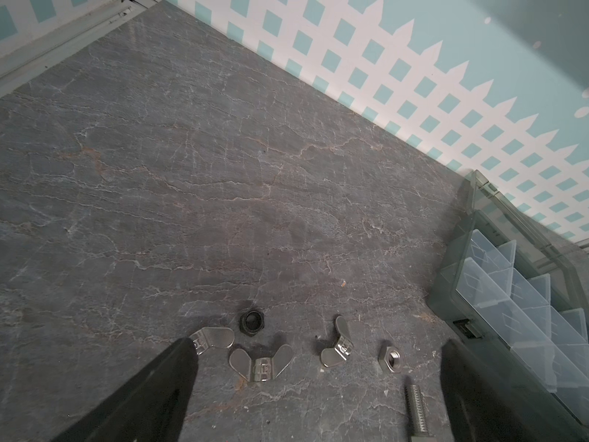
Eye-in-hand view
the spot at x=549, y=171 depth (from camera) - 508 mm
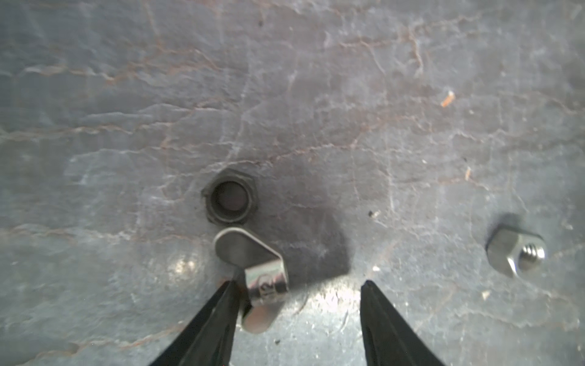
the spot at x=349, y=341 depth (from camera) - 111 mm
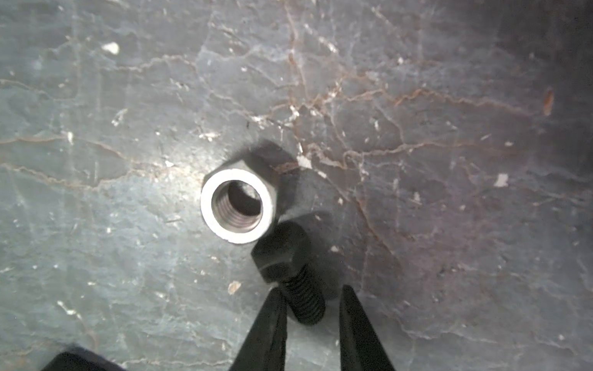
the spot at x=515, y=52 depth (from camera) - 68 mm
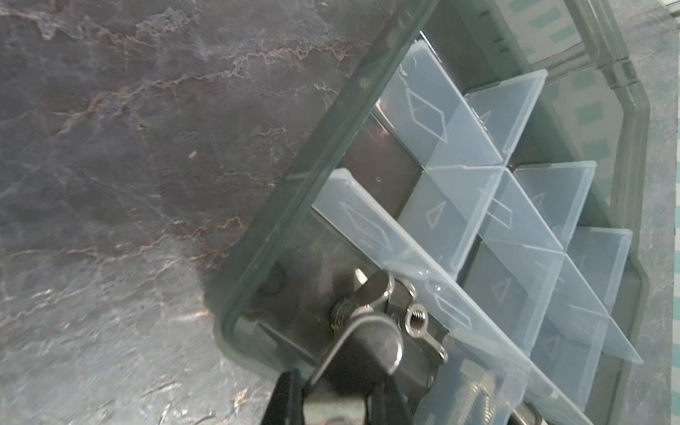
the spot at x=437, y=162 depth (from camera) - 207 mm
